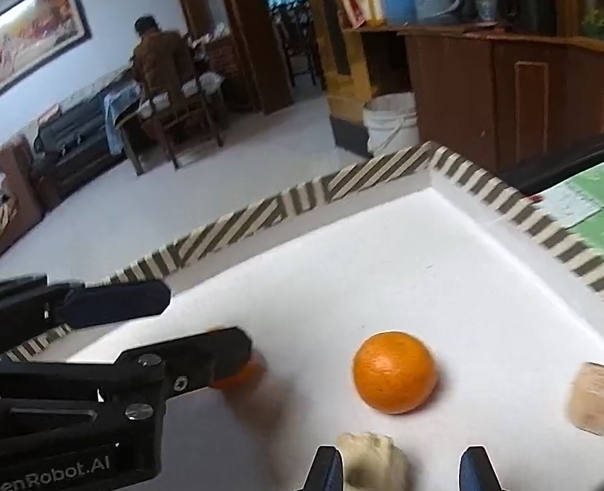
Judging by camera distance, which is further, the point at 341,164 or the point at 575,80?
the point at 341,164

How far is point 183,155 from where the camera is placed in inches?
130.06

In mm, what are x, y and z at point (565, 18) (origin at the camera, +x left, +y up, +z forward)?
(-727, 777, 983)

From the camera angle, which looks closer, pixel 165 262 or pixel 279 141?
pixel 165 262

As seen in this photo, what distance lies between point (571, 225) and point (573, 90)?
1.181 m

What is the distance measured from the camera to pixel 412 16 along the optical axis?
139.3 cm

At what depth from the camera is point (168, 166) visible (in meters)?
3.259

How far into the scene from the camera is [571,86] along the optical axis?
3.576 feet

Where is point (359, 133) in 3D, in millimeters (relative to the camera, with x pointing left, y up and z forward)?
(-283, 614, 2194)

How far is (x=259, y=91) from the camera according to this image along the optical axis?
138.57 inches

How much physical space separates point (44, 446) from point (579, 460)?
18.0 centimetres

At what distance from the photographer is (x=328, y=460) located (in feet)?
0.331

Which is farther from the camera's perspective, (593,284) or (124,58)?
(124,58)

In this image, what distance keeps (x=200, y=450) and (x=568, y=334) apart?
18.6cm

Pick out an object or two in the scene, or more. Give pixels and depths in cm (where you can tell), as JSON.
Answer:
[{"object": "darker orange", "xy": [239, 375]}, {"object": "brighter orange", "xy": [395, 372], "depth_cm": 15.1}, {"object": "tray", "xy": [445, 273], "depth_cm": 22.1}]

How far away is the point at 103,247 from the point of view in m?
2.426

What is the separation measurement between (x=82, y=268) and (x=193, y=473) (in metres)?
2.506

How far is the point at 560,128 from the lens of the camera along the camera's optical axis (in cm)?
120.1
